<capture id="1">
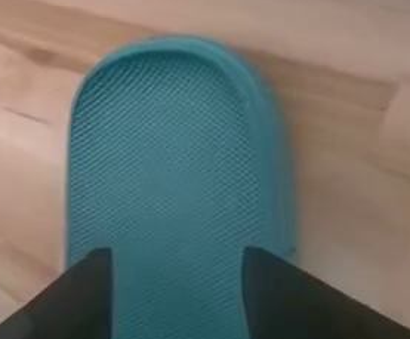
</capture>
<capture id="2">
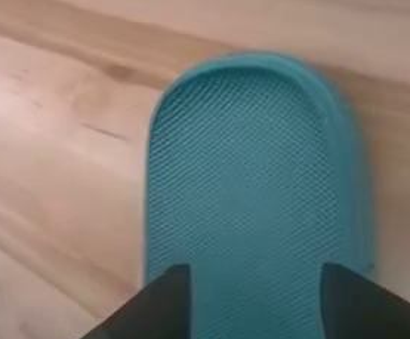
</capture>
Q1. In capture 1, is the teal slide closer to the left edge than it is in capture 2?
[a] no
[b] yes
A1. [b] yes

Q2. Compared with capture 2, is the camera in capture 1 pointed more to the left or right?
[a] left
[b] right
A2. [b] right

